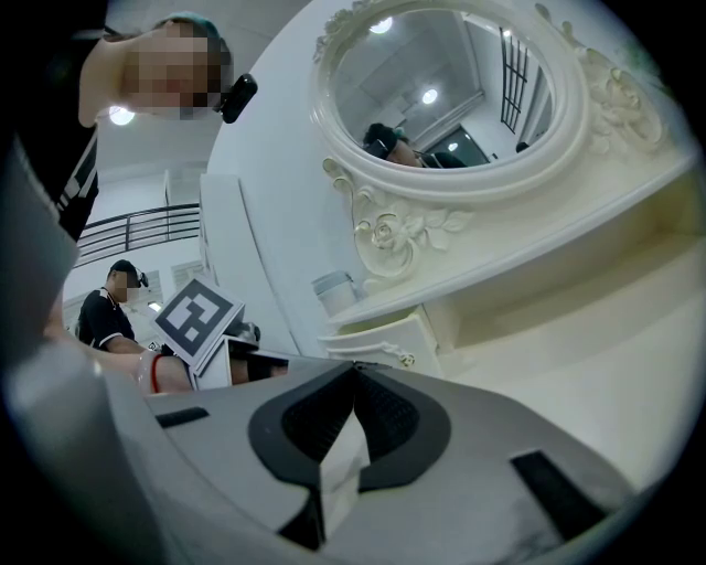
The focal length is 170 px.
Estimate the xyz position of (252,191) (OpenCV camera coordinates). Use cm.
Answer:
(-56.8, -48.4, 77.7)

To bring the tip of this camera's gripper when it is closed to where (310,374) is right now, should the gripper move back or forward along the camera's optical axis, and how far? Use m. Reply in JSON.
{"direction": "back", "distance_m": 0.024}

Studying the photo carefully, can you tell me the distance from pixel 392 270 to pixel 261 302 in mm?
720

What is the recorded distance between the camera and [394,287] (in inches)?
12.34

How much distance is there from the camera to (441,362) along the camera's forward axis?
171mm

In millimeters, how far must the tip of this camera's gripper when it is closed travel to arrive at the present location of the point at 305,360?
43

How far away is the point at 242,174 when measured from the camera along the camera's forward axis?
842mm

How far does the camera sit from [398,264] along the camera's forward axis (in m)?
0.305

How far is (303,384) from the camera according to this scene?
2.74 inches

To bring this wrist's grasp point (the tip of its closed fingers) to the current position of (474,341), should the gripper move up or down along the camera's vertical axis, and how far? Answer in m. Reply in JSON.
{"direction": "down", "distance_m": 0.024}

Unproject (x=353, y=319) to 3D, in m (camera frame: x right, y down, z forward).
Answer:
(-0.001, 0.055, 0.217)

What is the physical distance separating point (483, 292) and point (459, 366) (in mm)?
91

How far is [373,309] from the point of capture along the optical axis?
0.196 meters

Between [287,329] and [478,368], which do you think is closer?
[478,368]

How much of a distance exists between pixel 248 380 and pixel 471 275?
20.9cm

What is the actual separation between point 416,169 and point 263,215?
0.763m

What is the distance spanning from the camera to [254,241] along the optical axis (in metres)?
0.850

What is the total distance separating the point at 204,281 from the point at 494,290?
0.302 m

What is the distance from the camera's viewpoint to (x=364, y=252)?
1.127 feet

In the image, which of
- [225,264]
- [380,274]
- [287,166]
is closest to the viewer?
[380,274]

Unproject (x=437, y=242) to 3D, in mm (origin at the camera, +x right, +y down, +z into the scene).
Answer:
(135, -59, 250)

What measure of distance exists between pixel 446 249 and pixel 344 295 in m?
0.228

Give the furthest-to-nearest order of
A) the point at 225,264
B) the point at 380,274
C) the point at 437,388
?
the point at 225,264, the point at 380,274, the point at 437,388

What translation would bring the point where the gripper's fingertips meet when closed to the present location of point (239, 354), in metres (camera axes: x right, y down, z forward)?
(-0.084, 0.008, 0.004)

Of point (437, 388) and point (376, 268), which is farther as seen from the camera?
point (376, 268)

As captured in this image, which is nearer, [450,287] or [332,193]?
[450,287]

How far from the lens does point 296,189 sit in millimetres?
526
